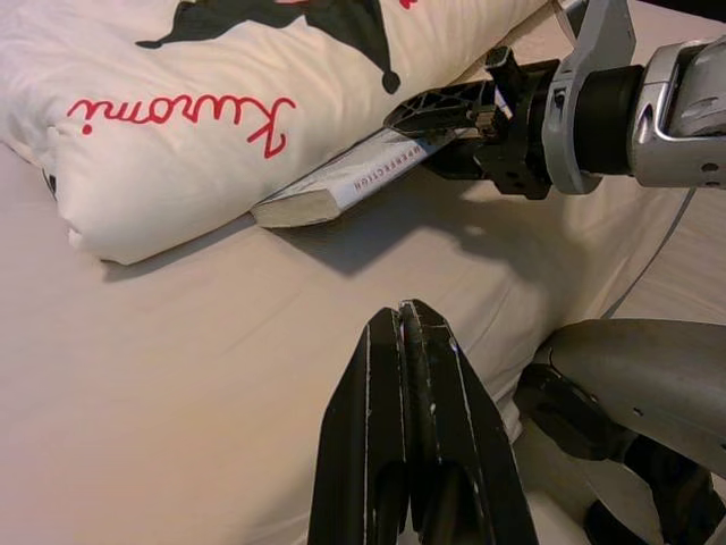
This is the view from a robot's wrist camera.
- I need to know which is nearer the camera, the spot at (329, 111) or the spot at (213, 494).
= spot at (213, 494)
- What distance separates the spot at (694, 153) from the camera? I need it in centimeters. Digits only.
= 18.3
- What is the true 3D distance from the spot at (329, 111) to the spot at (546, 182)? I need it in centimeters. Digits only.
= 18.1
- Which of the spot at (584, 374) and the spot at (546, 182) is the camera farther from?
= spot at (584, 374)
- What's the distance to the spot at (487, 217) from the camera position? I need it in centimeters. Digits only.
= 31.2
